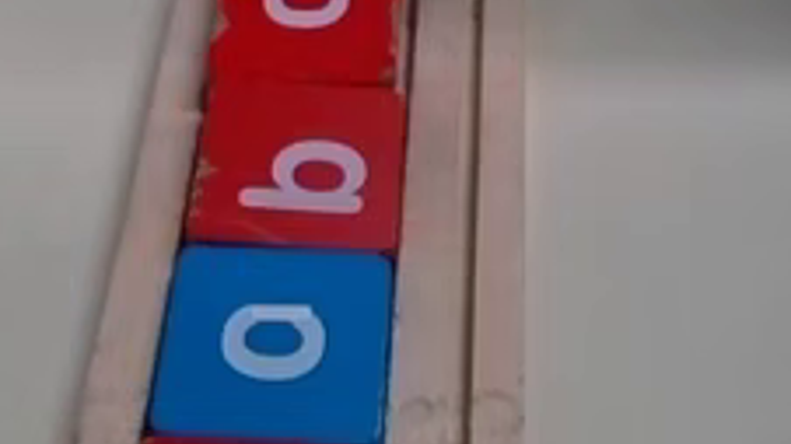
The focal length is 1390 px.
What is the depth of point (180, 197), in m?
0.21
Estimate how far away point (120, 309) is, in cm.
20.0
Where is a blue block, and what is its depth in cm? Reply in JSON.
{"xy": [274, 333], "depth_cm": 19.1}
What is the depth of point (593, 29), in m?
0.24
